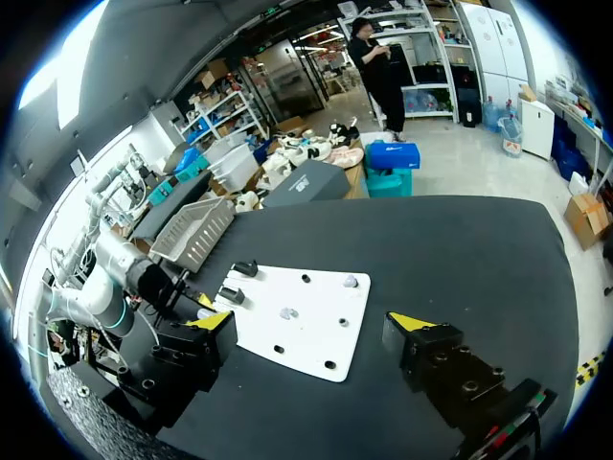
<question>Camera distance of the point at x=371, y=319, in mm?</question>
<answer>About 247 mm from the camera.</answer>
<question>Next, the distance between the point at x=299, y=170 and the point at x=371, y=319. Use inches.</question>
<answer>Around 30.0 in.</answer>
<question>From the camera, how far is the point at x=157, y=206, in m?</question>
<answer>I'd say 1.739 m.</answer>
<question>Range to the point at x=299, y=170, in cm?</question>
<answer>Around 86.9 cm.</answer>
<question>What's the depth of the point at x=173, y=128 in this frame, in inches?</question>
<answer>Estimated at 141.0 in.</answer>
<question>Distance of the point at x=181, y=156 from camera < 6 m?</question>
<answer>yes</answer>
